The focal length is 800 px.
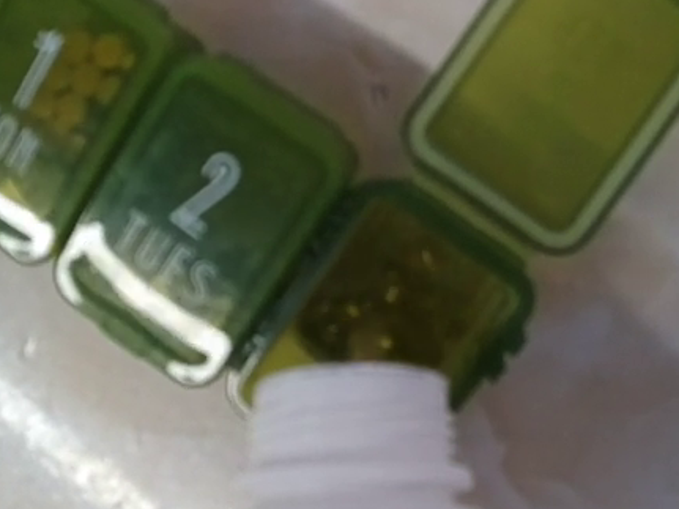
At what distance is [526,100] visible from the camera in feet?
0.35

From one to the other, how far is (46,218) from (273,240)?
0.03 meters

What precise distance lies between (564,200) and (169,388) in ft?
0.24

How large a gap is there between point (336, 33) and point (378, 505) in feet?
0.25

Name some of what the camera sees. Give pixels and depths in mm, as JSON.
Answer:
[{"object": "small white bottle", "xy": [355, 479], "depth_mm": 86}]

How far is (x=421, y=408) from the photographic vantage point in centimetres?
9.2

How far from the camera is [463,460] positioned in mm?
130

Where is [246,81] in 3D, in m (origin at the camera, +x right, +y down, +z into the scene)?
(-0.012, -0.023, 0.104)

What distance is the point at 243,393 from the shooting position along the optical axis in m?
0.11

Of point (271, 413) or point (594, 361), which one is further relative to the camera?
point (594, 361)

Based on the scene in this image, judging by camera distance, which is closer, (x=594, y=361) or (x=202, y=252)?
(x=202, y=252)

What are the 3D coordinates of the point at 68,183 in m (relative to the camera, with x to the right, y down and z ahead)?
(-0.038, -0.010, 0.108)

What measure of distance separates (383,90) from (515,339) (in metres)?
0.04

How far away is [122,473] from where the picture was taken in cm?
13.6

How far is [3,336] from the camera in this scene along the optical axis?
13.7cm

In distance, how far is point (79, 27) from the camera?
10.5 centimetres

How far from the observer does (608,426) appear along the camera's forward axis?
12.7 centimetres
